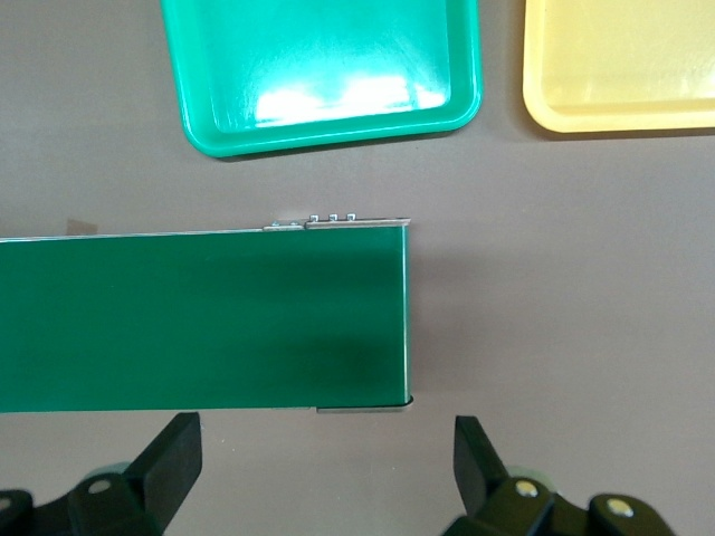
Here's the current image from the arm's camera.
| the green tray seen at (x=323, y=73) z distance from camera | 37.5 centimetres |
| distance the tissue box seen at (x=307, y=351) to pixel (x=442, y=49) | not in frame |
